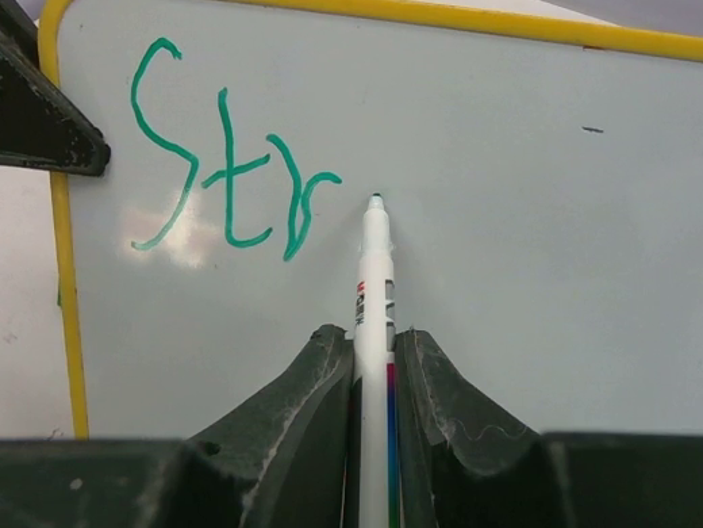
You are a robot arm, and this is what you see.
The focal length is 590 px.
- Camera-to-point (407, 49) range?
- 17.1 centimetres
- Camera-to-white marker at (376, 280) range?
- 14.4 centimetres
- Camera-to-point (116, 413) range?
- 23.5 centimetres
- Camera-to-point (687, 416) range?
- 18.8 centimetres
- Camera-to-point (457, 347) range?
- 19.8 centimetres
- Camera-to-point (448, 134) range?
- 17.6 centimetres
